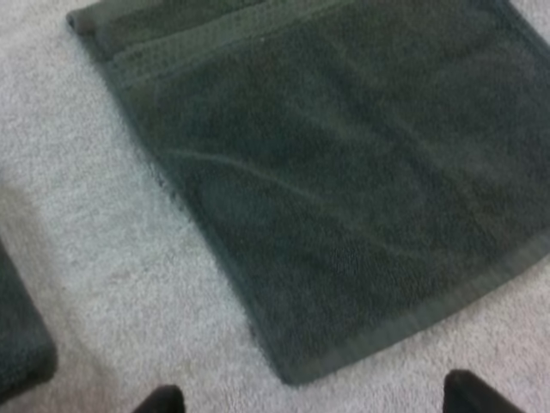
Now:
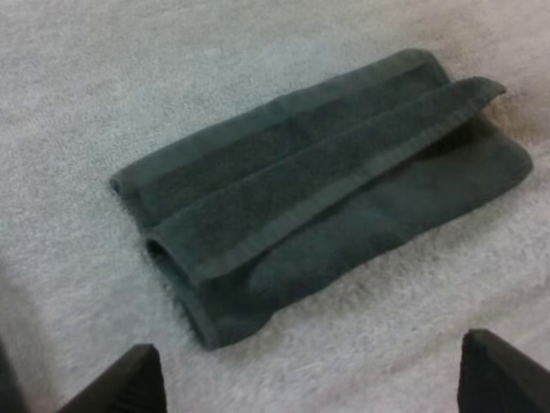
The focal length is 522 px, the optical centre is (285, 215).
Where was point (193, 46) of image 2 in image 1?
out of view
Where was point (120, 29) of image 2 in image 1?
out of view
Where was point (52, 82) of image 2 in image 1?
out of view
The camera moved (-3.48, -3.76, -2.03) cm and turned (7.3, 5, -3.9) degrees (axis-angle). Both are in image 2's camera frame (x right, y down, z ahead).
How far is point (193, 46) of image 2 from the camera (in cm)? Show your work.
Same point in image 1: out of view, so can't triangulate
Estimated depth ~ 36.2 cm
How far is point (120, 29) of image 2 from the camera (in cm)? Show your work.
Same point in image 1: out of view, so can't triangulate
Estimated depth ~ 35.2 cm
